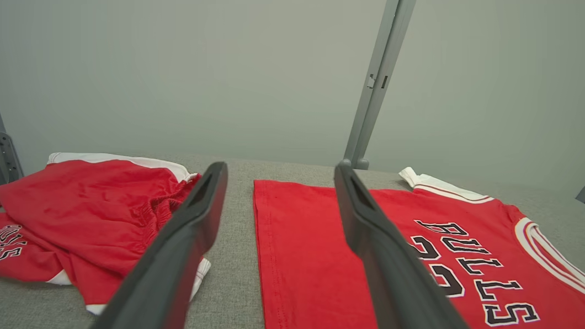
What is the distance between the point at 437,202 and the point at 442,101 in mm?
466

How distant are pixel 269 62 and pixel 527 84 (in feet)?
2.36

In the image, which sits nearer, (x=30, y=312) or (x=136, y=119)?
(x=30, y=312)

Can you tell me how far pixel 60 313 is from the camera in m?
0.19

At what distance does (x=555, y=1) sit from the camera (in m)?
0.66

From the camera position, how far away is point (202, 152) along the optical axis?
2.262 feet

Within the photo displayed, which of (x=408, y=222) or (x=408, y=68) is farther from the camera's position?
(x=408, y=68)

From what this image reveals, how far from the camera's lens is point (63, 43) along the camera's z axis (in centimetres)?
46.3

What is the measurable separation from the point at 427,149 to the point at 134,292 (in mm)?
895

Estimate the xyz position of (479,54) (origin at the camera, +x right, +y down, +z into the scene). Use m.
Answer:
(0.478, -0.282, 0.704)

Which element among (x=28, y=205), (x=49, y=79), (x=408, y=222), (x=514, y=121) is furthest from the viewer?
(x=514, y=121)

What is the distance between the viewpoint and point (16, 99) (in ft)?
1.66

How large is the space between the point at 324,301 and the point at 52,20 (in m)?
0.64

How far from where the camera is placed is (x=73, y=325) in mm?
189

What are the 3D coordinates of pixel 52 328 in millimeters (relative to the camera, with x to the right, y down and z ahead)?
(-183, 126, 185)

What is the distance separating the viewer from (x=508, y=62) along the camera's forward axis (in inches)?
28.46

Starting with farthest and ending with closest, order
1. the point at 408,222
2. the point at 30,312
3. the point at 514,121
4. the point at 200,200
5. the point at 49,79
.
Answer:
1. the point at 514,121
2. the point at 49,79
3. the point at 408,222
4. the point at 30,312
5. the point at 200,200

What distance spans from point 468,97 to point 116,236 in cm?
87.0

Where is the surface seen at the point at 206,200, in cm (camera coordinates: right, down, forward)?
(-2.8, 1.2, 8.6)

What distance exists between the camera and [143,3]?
0.47 meters

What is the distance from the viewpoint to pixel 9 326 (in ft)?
0.58

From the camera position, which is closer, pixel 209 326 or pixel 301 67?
pixel 209 326

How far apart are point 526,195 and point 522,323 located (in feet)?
1.15
